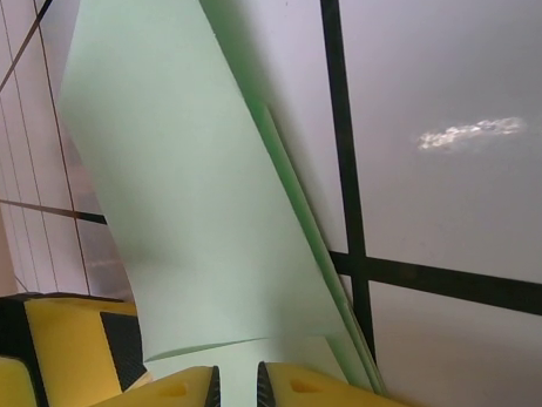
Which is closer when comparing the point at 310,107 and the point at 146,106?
the point at 310,107

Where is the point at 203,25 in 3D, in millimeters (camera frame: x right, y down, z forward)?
(-14, -38, 98)

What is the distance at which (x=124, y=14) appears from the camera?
0.12 meters

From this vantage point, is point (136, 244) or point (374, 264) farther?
point (136, 244)

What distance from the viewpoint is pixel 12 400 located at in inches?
3.84

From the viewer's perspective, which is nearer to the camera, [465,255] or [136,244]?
[465,255]

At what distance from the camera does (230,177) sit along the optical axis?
0.10 meters

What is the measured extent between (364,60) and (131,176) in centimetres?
8.6

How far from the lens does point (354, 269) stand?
8.0 cm

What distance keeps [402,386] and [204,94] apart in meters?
0.07

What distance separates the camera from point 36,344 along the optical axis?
165 mm

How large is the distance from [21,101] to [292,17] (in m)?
0.29

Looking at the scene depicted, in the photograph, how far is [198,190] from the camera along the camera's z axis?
10.8 cm

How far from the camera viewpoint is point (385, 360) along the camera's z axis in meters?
0.08

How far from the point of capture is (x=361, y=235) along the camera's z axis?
0.08 m

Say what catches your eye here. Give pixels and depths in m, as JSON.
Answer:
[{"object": "paper", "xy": [184, 189], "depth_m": 0.113}]

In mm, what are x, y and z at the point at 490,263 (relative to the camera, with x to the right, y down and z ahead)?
(28, 8, 61)
